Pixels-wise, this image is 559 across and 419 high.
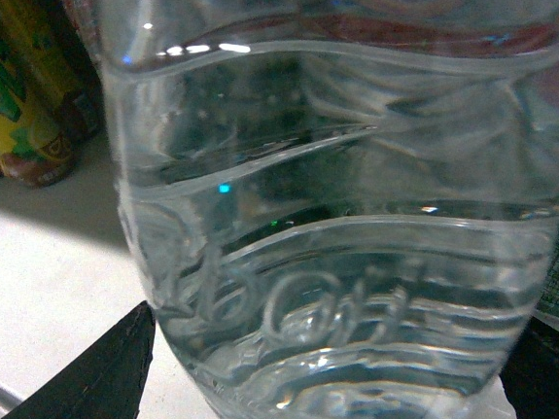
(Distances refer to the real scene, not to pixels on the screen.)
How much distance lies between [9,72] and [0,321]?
19.1 centimetres

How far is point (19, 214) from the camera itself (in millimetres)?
341

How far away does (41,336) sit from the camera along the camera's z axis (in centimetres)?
24.1

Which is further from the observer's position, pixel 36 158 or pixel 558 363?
pixel 36 158

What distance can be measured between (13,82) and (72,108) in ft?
0.223

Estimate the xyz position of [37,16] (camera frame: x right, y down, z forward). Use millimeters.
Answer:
(-210, -168, 338)

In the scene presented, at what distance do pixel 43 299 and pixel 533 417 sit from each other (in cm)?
28.4

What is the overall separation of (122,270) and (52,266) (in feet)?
0.200

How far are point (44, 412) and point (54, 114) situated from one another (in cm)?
35.6

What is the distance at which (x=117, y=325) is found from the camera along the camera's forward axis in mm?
87

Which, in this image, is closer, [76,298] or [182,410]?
[182,410]

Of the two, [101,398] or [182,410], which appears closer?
[101,398]

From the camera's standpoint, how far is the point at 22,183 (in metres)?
0.356

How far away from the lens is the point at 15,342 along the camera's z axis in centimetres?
24.1

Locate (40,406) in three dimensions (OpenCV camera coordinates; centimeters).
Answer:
(-4.1, 3.4, 6.4)

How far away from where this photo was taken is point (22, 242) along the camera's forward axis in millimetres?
314

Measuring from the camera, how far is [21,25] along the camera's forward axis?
1.054ft

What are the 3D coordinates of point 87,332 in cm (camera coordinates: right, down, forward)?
(-11.9, 7.7, 23.8)

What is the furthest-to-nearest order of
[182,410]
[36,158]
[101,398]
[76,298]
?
[36,158]
[76,298]
[182,410]
[101,398]

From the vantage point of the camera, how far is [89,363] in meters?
0.074

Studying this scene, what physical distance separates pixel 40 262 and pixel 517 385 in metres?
0.314

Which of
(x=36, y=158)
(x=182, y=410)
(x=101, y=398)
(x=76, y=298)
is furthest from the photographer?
(x=36, y=158)

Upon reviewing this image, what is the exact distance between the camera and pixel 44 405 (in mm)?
64
